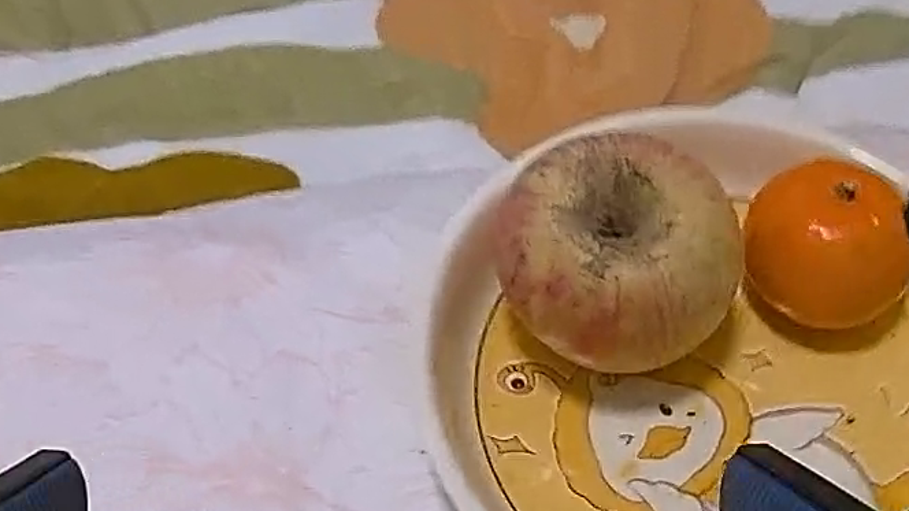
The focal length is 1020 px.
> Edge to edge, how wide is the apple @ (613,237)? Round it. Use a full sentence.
From the image, the width of the apple @ (613,237) is estimated at 7 cm.
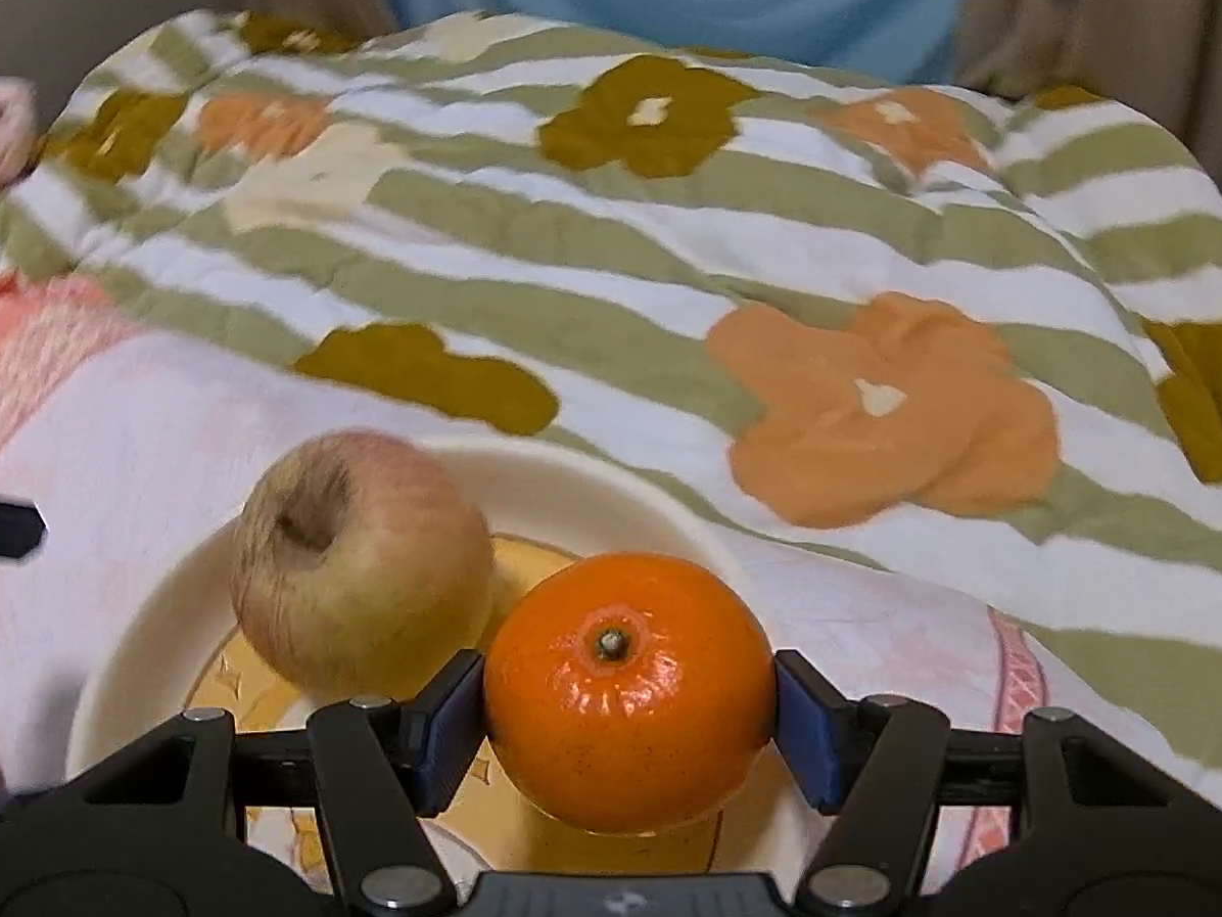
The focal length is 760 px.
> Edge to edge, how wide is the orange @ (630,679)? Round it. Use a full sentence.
From the image, the width of the orange @ (630,679) is estimated at 5 cm.
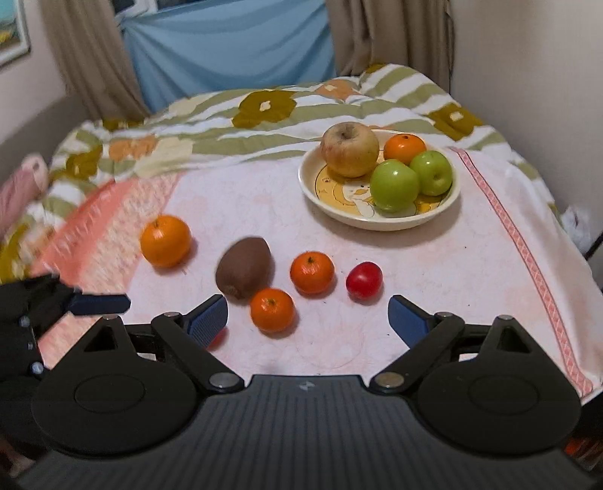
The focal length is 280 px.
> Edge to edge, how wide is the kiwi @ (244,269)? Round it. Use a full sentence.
From the image, the width of the kiwi @ (244,269) is estimated at 5 cm.
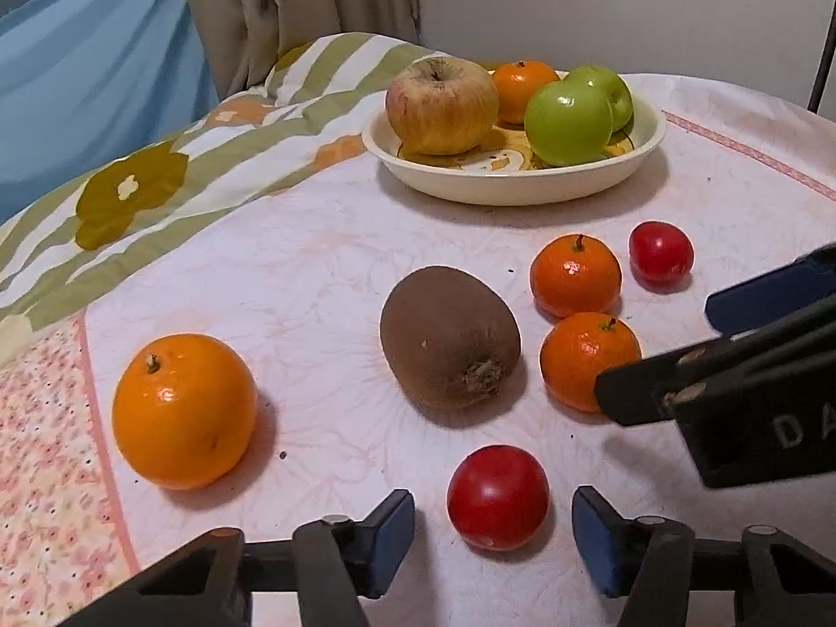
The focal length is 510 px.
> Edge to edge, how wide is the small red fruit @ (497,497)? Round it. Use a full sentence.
From the image, the width of the small red fruit @ (497,497) is estimated at 3 cm.
